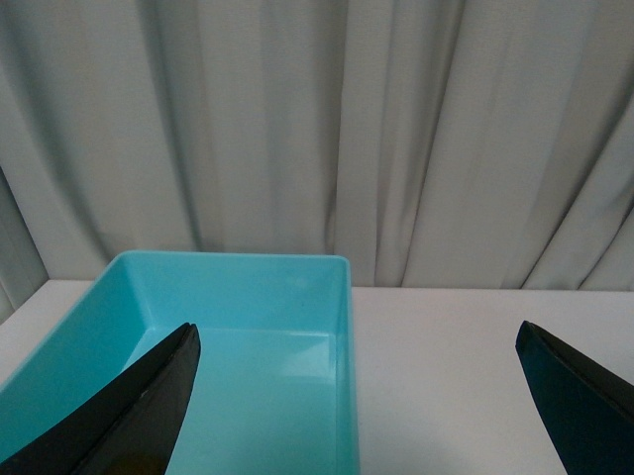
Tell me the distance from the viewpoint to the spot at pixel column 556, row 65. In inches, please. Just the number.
14.4
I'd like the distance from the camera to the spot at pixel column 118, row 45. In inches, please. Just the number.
14.1
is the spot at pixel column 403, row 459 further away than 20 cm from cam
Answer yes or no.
Yes
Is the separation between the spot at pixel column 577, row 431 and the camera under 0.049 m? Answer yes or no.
No
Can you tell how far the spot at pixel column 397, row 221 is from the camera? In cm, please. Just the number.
46.4
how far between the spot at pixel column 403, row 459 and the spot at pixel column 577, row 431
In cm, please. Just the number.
29.5
